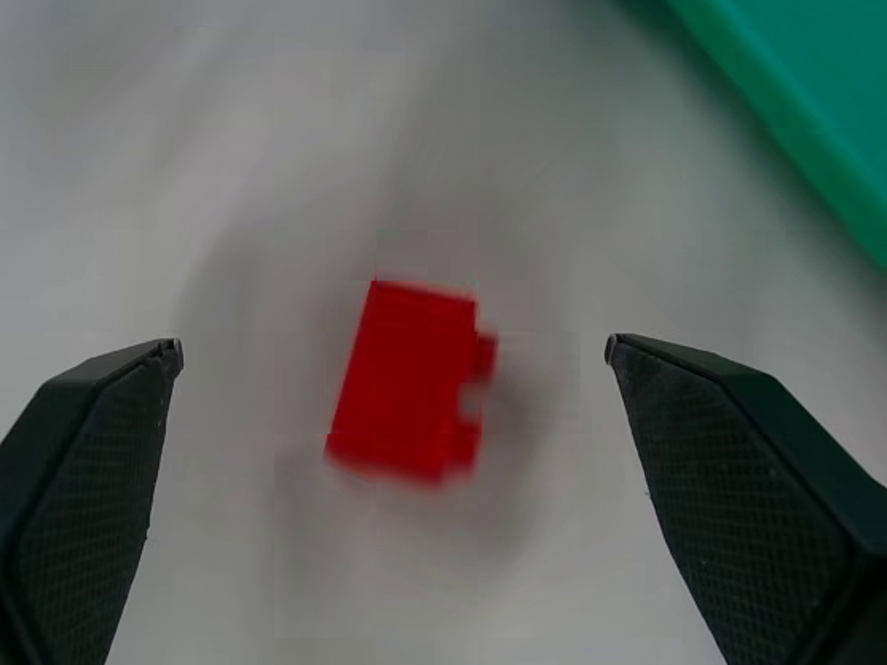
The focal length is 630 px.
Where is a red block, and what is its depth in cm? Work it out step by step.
Position in the image: (409, 380)
Endpoints: (395, 477), (433, 289)
Apparent size = √((433 − 395)² + (477 − 289)²) = 192 px
Actual size ≈ 3.3 cm
Depth = focal length × actual size / apparent size = 630 × 3.3 / 192 = 10.8 cm
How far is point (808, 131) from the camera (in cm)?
13.1
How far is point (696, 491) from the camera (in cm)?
7.8
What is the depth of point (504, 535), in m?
0.110
